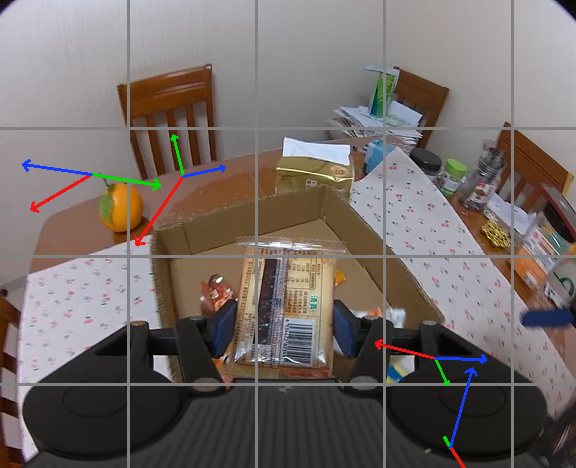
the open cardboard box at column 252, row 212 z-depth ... 0.362m.
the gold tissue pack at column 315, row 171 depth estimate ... 0.439m.
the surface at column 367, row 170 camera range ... 0.538m.
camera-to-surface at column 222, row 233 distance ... 0.362m.
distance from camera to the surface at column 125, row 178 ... 1.063m.
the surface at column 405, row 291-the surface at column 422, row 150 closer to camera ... The surface at column 405, row 291.
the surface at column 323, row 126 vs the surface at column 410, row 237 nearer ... The surface at column 410, row 237.
